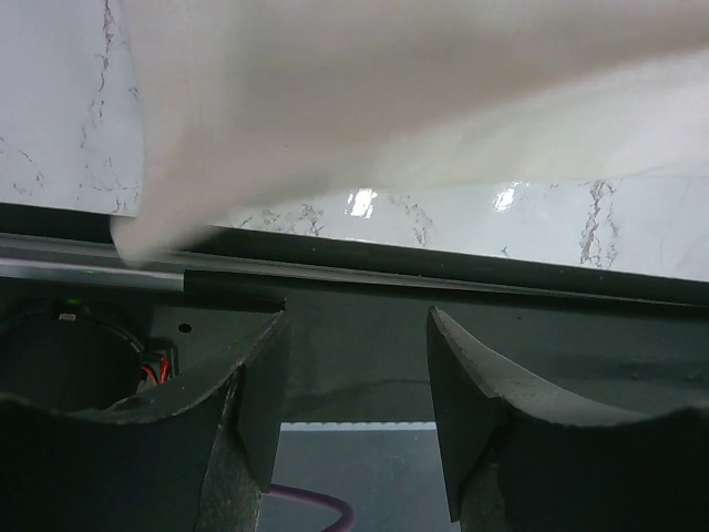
Lining my fingers up with the cloth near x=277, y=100 takes a sideways move of 3 cm left.
Along where the gripper points, the separation between its tips and the cloth is 8 cm.
